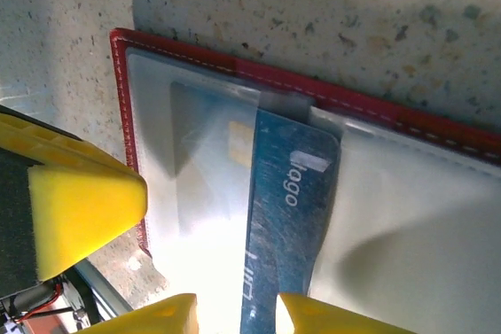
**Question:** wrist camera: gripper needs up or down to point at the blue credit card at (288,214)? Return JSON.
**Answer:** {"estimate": "up"}

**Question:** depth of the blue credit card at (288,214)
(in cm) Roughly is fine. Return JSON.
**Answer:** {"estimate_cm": 8}

